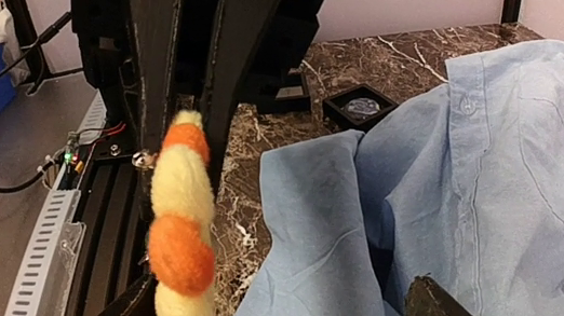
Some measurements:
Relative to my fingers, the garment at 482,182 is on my right.
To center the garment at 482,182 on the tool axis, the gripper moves 10.8 cm right and 2.8 cm down.
